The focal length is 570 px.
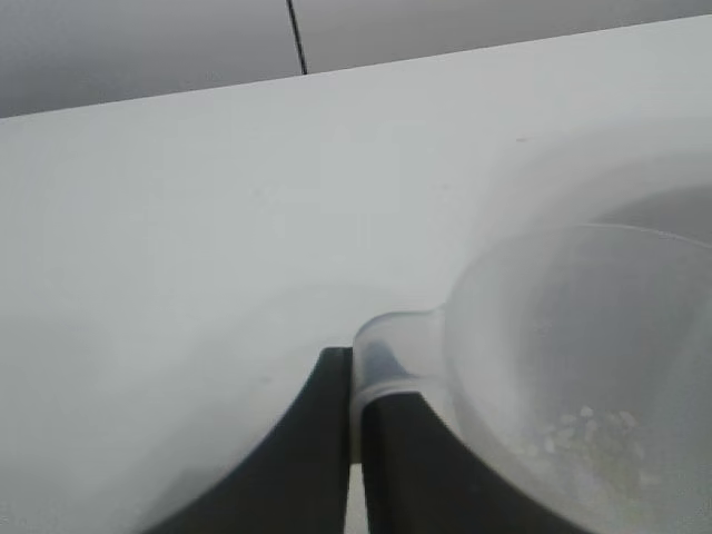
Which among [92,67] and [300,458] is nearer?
[300,458]

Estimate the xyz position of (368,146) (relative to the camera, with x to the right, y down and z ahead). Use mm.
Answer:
(1, -60, 327)

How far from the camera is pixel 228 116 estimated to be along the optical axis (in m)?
0.362

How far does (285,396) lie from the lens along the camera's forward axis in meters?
0.223

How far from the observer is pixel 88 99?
47.1cm

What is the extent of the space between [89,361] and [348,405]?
0.617 feet

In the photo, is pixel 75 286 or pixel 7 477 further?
pixel 75 286

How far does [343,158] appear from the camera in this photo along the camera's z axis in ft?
1.054

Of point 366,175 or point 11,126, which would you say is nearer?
point 366,175

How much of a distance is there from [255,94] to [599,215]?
0.225 m

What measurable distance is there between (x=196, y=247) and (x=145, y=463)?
0.359 ft

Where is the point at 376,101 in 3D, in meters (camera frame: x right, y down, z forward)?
(0.006, -0.092, 0.355)

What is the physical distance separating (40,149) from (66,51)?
122 millimetres

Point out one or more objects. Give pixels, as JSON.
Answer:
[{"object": "rice scoop", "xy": [579, 335]}]

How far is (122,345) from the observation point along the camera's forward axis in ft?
0.819

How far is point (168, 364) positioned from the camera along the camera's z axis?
0.787 ft

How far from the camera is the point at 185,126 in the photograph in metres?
0.360

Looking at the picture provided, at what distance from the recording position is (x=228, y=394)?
0.227 metres
